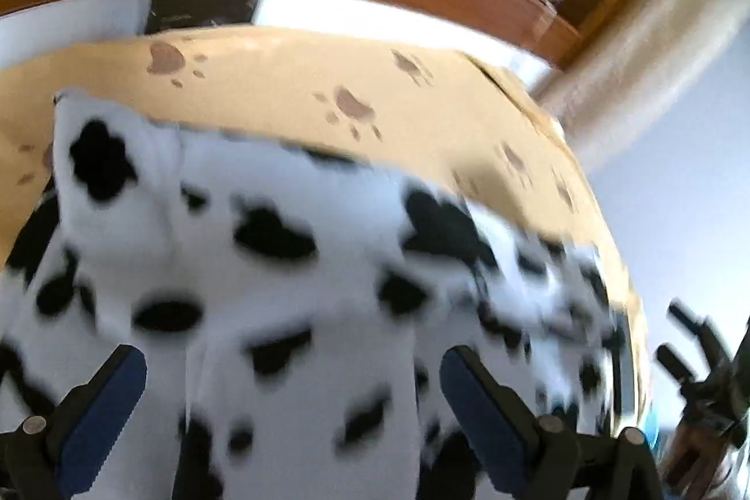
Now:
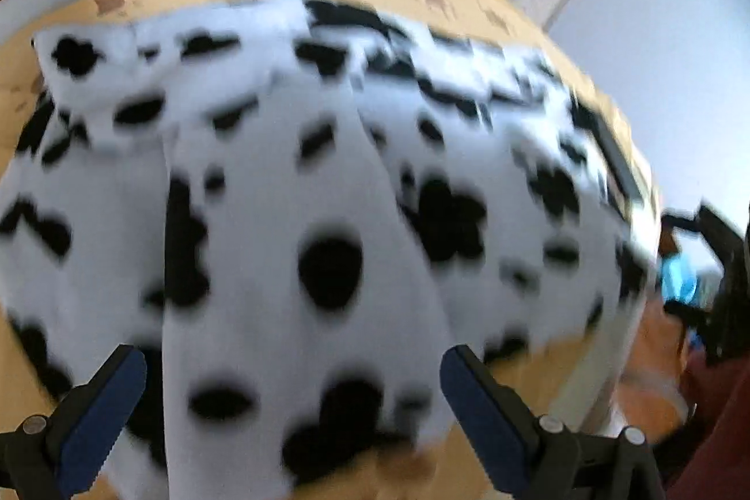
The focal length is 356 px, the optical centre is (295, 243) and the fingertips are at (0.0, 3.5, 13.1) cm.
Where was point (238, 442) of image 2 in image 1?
out of view
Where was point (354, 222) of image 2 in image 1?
out of view
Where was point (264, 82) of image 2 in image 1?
[327, 319]
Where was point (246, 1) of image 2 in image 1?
[334, 165]
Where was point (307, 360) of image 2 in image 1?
out of view
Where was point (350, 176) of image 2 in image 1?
[384, 465]
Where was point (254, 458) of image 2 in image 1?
out of view
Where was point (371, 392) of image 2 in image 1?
out of view
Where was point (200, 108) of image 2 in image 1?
[243, 334]
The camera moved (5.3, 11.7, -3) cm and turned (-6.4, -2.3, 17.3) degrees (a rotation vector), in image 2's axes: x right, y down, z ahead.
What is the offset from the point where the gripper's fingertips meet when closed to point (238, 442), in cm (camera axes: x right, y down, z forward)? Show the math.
Same point in image 1: out of view, so can't triangulate
Depth ≈ 15.1 cm
Right of the camera ≈ -2.7 cm
Down from the camera ≈ 9.6 cm
Offset = (right, down, depth) - fingertips = (-2.7, 9.6, 15.1) - (0.0, 3.5, 13.1) = (-2.7, 6.1, 2.0) cm
Would the fingertips close on that exact spot? no
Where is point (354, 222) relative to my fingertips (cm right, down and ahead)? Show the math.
Same point in image 1: out of view, so can't triangulate
Depth ≈ 18.8 cm
Right of the camera = (x - centre x) × depth / focal length = (354 - 295) × 18.8 / 356 = 3.1 cm
Down from the camera = (y - centre y) × depth / focal length = (222 - 243) × 18.8 / 356 = -1.1 cm
Offset = (right, down, depth) - fingertips = (3.1, -1.1, 18.8) - (0.0, 3.5, 13.1) = (3.1, -4.6, 5.7) cm
Would the fingertips close on that exact spot? no
